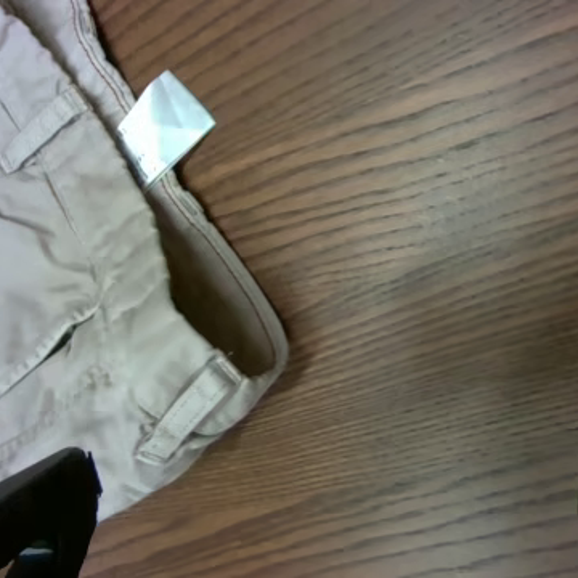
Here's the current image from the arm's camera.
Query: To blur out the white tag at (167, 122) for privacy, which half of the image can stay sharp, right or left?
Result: right
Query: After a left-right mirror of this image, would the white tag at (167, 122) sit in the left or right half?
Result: right
